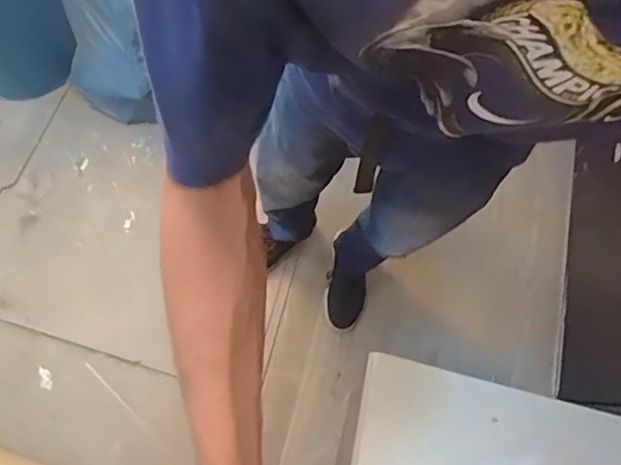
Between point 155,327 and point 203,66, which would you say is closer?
point 203,66

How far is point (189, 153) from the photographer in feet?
1.019

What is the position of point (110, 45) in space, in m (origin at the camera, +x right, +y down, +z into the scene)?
(-0.484, -0.451, 1.143)

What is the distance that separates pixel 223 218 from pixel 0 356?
1.173 metres

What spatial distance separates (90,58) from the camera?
3.990 feet

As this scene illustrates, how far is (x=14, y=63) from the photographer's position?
1199 millimetres

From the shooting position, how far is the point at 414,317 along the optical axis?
1.467 metres

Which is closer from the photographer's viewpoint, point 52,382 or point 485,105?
point 485,105

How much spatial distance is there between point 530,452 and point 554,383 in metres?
1.229

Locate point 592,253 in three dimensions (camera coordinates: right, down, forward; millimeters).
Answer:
(635, 39, 1262)

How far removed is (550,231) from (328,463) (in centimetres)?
93.0

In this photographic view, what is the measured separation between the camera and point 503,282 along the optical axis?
5.112 ft

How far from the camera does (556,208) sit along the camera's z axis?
1627mm

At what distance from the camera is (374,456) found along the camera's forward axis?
34.7 cm

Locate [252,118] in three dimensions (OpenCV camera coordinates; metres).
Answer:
(-0.039, -0.075, 0.325)

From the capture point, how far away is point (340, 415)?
53.68 inches

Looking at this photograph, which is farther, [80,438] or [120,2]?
[80,438]

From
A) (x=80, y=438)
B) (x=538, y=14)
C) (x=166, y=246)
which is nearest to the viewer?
(x=538, y=14)

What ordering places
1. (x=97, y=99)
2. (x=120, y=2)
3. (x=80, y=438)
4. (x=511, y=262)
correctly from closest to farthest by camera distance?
(x=120, y=2)
(x=80, y=438)
(x=97, y=99)
(x=511, y=262)

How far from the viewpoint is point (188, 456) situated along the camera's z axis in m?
1.207

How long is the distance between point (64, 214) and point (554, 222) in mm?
1429

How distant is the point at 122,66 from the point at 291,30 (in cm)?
107.1

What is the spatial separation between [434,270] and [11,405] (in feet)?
3.771
